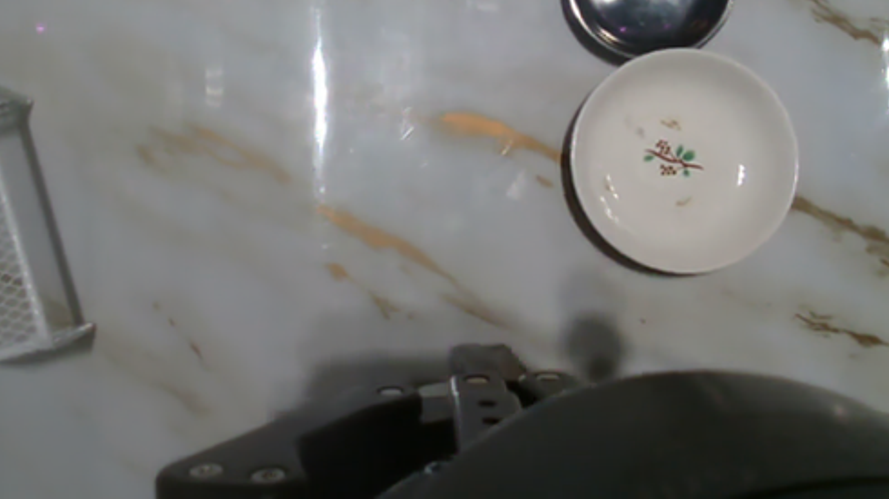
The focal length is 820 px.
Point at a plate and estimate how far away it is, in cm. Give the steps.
Location: (683, 155)
Edge pixels: (570, 161), (797, 161)
Size in the image = 797 - 570 = 227 px
Real size ≈ 10.1 cm
Distance = focal length * real size / size in the image = 820 * 10.1 / 227 = 36.5 cm
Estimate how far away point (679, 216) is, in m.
0.385
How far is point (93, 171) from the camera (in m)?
0.394
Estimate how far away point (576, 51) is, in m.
0.396
